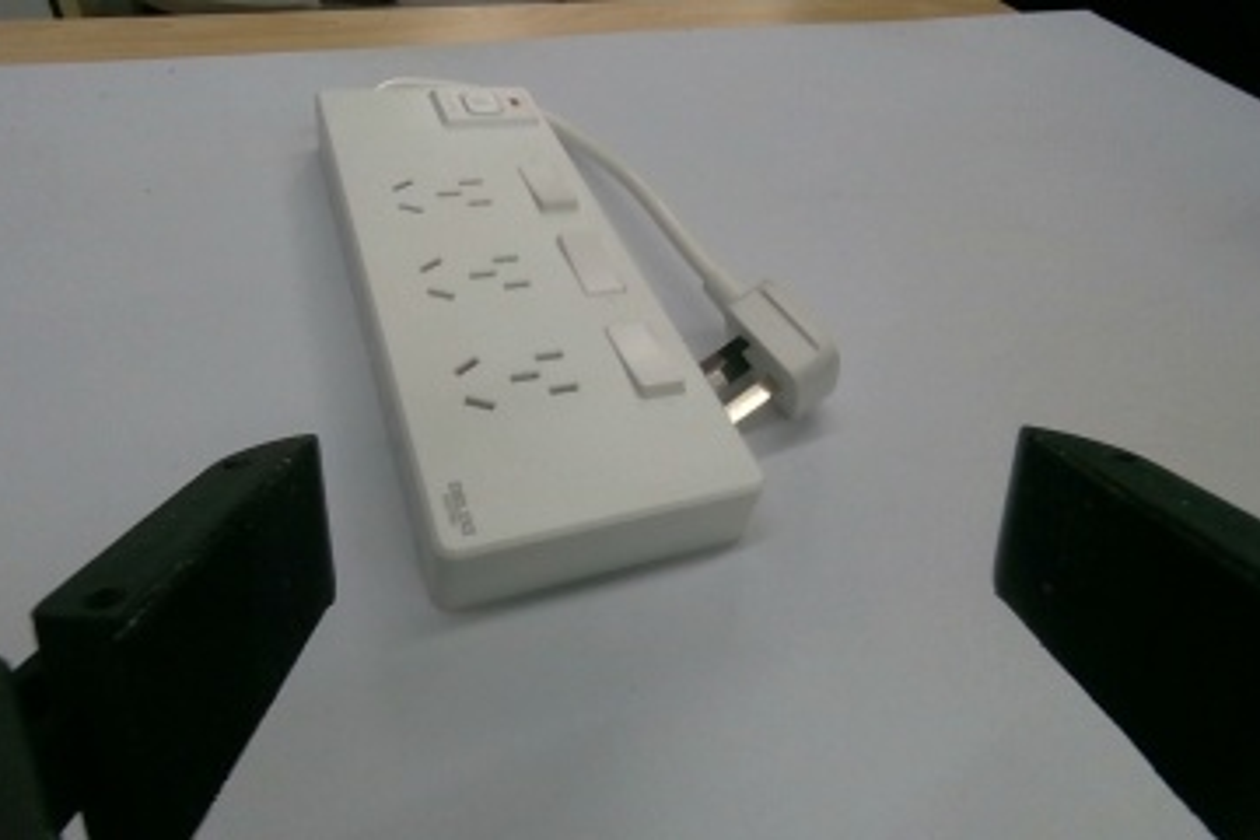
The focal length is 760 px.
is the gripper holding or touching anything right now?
no, nothing
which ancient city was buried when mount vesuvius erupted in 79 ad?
pompeii was buried by the eruption, along with nearby herculaneum.
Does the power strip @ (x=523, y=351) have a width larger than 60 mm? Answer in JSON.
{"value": true}
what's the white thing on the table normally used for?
it's used to plug several electrical devices into one wall outlet.
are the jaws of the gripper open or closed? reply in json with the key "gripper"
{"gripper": "open"}
